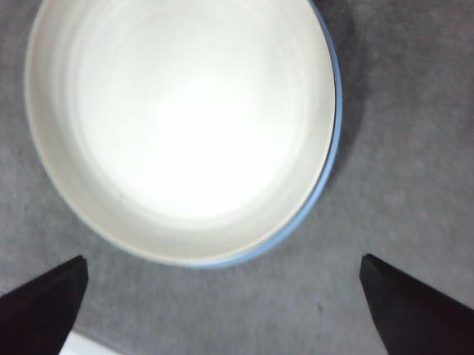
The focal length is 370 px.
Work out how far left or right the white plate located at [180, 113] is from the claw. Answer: left 1.2 inches
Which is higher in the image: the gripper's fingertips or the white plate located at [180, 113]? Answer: the white plate located at [180, 113]
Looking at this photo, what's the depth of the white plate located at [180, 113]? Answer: 10.1 inches
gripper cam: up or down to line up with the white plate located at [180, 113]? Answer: up
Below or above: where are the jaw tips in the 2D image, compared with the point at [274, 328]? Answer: above
